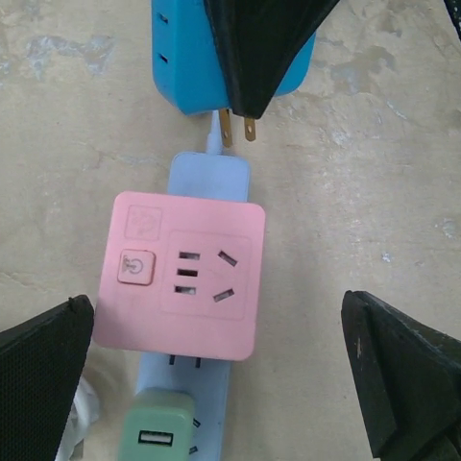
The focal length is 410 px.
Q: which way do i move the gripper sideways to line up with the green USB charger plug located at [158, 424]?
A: left
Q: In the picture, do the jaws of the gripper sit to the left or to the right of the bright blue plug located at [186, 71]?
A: right
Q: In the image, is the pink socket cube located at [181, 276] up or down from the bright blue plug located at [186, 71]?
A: down
